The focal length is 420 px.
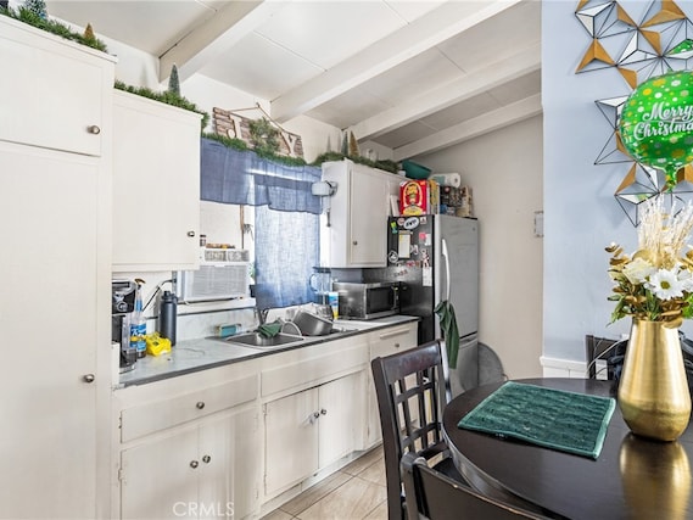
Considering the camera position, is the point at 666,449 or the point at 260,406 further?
the point at 260,406

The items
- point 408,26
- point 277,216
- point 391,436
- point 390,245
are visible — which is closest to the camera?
point 391,436

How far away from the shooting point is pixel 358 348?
275 cm

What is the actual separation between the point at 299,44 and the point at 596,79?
162 cm

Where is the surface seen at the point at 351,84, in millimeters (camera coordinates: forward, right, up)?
(2754, 34, 1153)

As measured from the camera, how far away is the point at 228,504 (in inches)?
79.5

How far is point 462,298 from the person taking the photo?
3749 mm

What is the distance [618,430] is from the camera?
1.16 metres

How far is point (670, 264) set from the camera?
1.08 metres

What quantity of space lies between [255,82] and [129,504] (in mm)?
2421

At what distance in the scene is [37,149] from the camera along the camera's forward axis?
59.2 inches

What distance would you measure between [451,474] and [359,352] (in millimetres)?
1311

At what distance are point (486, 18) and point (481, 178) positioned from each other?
6.31 feet

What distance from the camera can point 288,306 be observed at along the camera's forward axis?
121 inches

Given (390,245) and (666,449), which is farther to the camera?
(390,245)

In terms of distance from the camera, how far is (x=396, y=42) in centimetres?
255

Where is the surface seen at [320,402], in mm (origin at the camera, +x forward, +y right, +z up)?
(2499, -150, -849)

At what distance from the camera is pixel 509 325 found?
399cm

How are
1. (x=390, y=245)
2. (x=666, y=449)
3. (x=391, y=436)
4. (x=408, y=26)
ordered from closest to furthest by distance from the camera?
(x=666, y=449) < (x=391, y=436) < (x=408, y=26) < (x=390, y=245)

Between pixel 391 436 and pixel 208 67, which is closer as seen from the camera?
pixel 391 436

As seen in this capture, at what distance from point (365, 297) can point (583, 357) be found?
158cm

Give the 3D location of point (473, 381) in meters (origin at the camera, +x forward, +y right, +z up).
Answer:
(4.00, 1.22, -1.18)

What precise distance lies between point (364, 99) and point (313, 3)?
1147mm
